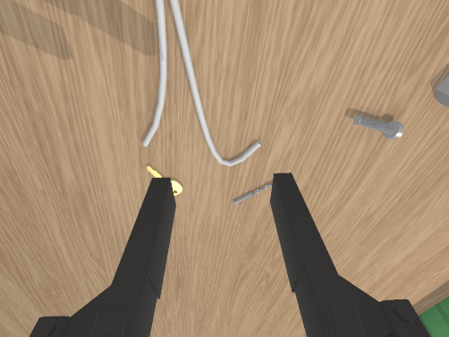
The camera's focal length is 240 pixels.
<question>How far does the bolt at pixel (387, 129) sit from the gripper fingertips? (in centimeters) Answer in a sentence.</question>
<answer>Right now, the bolt at pixel (387, 129) is 16.6 cm from the gripper tips.</answer>
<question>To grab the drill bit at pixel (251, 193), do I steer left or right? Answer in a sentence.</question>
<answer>With respect to the fingers, the drill bit at pixel (251, 193) is located on the right.</answer>
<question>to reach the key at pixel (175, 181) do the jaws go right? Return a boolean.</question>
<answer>False</answer>
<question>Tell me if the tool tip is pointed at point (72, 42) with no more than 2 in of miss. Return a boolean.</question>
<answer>False</answer>
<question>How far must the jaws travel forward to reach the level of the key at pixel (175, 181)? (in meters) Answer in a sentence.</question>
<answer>For the fingertips to be even with the key at pixel (175, 181), the arm must advance 0.092 m.</answer>
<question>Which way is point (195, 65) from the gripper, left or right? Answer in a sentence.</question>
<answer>The side of the gripper that point (195, 65) is on is the left.</answer>
